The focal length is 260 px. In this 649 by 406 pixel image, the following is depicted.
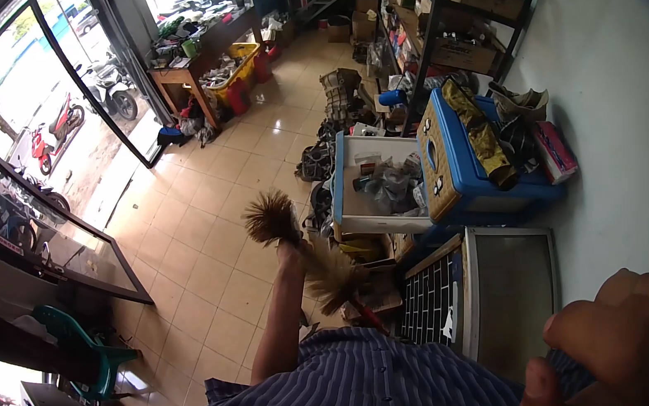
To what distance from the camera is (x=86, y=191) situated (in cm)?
269.4

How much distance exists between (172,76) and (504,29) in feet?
7.695

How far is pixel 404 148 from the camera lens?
1063 millimetres

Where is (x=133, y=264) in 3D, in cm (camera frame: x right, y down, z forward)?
(-169.7, 56.3, 174.3)

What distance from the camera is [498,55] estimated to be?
0.789 meters

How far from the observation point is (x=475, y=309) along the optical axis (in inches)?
21.65

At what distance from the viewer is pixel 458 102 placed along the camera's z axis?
2.161 feet

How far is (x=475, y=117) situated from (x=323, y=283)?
2.012 ft

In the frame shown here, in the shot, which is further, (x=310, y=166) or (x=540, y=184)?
(x=310, y=166)

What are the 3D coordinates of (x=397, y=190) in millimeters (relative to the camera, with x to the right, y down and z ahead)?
(286, -46, 967)

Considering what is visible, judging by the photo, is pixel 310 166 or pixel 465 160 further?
pixel 310 166

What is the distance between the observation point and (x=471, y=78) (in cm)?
117.1

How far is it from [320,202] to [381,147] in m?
0.684

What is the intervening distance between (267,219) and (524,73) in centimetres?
117.5

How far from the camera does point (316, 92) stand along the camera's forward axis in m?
2.403

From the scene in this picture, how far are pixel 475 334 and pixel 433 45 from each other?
1055mm

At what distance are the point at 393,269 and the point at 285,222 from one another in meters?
1.007

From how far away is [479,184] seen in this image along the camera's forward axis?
1.937ft

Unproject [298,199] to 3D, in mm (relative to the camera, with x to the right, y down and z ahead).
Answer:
(-193, -24, 1903)

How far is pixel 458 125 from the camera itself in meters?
0.665
